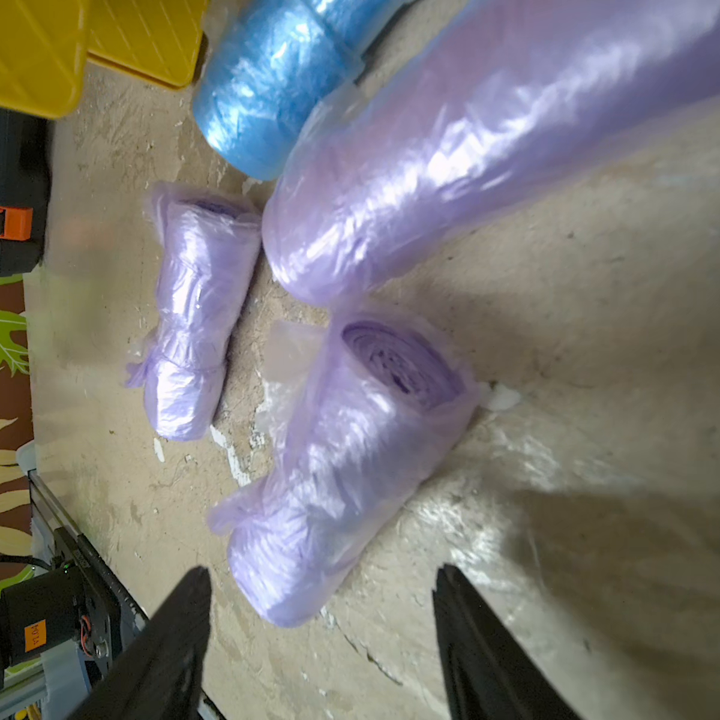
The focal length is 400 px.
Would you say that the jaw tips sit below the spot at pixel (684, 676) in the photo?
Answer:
no
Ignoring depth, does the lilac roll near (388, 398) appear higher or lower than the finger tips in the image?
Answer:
higher
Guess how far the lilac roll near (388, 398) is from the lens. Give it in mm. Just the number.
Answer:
89
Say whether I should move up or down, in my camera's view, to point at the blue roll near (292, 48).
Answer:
up
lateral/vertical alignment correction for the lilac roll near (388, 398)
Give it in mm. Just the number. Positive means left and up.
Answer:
(-14, 41)
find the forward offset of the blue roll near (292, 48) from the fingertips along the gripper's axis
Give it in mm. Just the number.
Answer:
67
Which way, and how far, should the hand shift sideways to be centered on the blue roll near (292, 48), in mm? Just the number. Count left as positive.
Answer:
8
